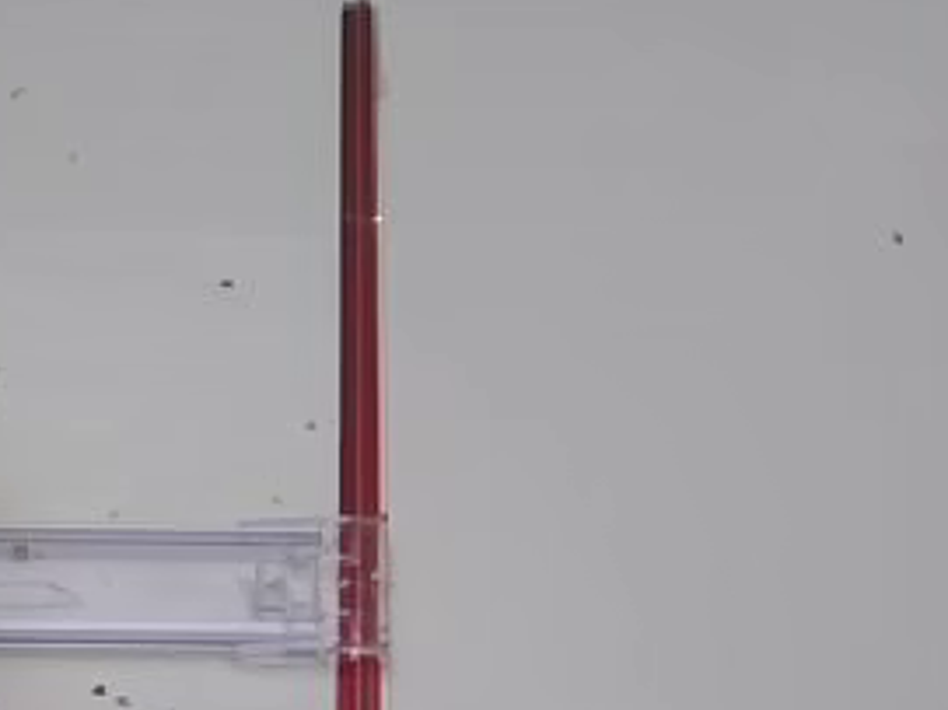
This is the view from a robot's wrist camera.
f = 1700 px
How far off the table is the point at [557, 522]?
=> about 0 millimetres
